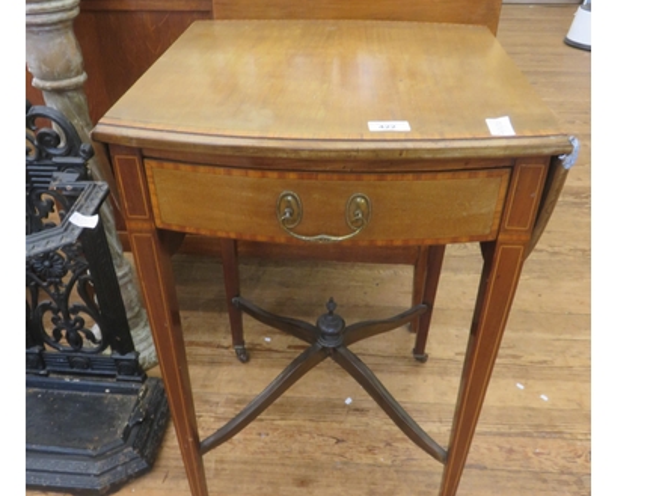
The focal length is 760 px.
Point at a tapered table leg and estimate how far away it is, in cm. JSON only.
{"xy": [162, 320], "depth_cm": 108.9}
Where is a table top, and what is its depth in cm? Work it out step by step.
Position in the image: (335, 94)
Opposite edges: (131, 89), (548, 107)
Apparent size = sqrt((548 - 131)^2 + (107 - 89)^2) = 417 px
True size ≈ 54.3 cm
Distance from the camera = focal length * true size / apparent size = 760 * 54.3 / 417 = 99.0 cm
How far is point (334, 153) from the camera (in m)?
0.901
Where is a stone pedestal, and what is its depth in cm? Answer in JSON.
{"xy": [71, 103], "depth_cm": 136.0}
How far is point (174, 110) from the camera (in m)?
0.959
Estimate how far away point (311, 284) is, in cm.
184.4
